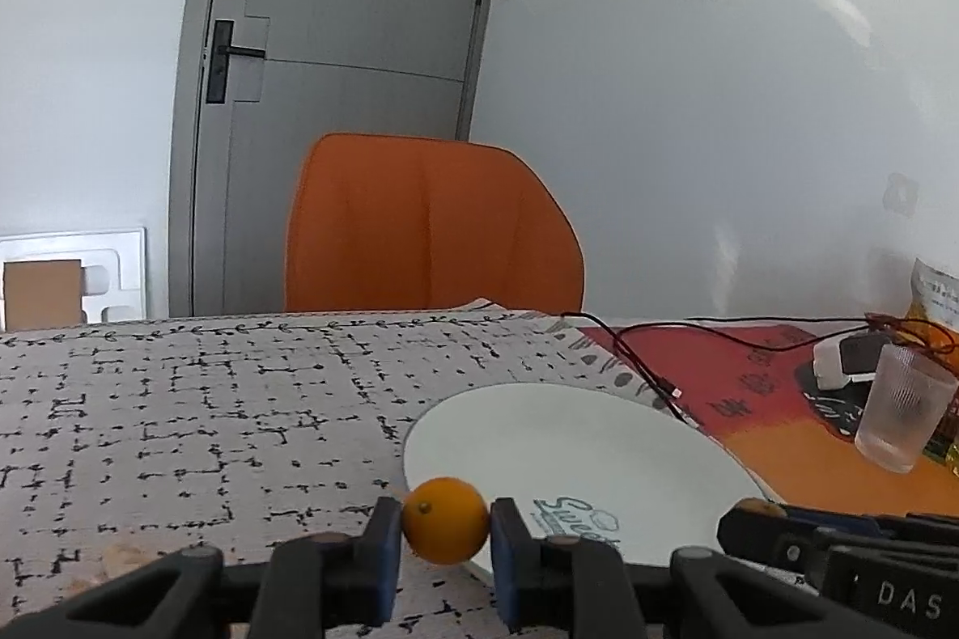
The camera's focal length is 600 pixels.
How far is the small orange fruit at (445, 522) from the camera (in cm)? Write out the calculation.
Real size ~ 2.0 cm
Endpoints: (445, 477), (445, 564)
Size in pixels = 564 - 477 = 87 px
Depth = focal length * real size / size in pixels = 600 * 2.0 / 87 = 13.8 cm
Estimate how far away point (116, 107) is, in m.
1.33
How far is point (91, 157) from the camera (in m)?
1.36
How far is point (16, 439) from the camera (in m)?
0.30
